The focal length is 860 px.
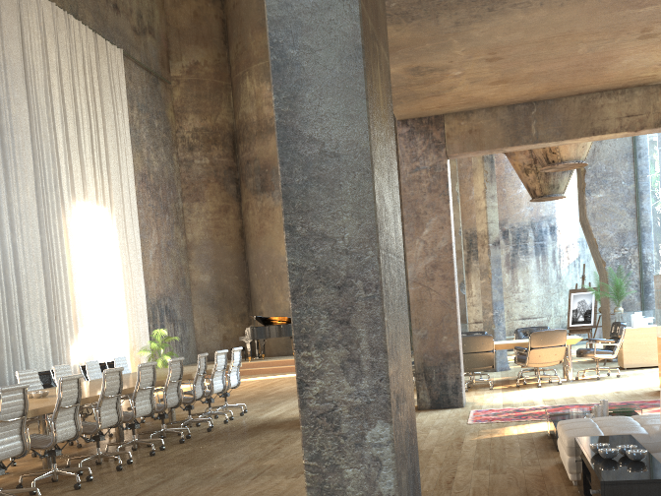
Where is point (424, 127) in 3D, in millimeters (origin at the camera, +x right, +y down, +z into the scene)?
(1219, -1542, 11822)

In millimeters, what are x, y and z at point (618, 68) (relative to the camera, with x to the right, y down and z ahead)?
(3217, -1967, 10367)

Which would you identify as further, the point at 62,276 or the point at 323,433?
the point at 62,276

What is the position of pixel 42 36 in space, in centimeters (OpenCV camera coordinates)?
(-608, -440, 1891)

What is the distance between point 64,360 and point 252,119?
11.4 m

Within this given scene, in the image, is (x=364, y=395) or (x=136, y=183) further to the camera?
(x=136, y=183)

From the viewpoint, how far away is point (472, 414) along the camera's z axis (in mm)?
10561

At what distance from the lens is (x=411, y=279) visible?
11.7 meters

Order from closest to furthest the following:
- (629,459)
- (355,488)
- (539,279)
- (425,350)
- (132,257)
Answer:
(355,488)
(629,459)
(425,350)
(132,257)
(539,279)

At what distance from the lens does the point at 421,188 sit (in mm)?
11774

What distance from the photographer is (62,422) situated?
7609 millimetres

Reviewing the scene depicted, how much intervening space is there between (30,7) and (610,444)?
16.5m

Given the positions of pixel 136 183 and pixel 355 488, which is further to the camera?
pixel 136 183

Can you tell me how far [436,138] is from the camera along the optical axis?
11.8 metres

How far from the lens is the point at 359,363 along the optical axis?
13.3 ft

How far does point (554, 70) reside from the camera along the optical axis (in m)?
10.2

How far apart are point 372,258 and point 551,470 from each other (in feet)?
11.4

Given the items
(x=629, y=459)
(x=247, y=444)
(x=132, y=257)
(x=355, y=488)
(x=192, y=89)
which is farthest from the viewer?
(x=192, y=89)

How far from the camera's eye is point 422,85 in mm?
10216

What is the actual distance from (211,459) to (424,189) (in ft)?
16.2

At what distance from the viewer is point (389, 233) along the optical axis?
4.50 metres

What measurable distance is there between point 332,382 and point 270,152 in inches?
891

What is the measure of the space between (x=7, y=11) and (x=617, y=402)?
45.0 ft
